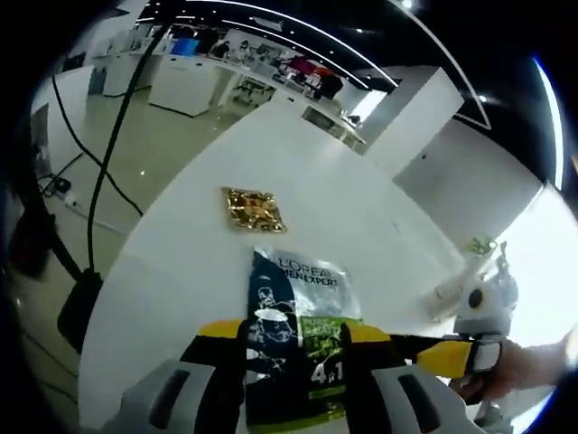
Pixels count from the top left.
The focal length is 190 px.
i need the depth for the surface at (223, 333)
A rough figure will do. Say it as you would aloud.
Nine centimetres

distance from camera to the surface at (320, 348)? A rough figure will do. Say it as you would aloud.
Fourteen centimetres

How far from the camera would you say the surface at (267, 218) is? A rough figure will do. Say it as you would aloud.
Twenty-one centimetres

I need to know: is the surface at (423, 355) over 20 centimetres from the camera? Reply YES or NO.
NO

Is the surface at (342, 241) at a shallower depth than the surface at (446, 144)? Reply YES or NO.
YES

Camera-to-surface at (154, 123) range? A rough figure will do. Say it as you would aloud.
One hundred thirty-nine centimetres

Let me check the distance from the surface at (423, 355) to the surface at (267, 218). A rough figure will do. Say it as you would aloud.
Nineteen centimetres

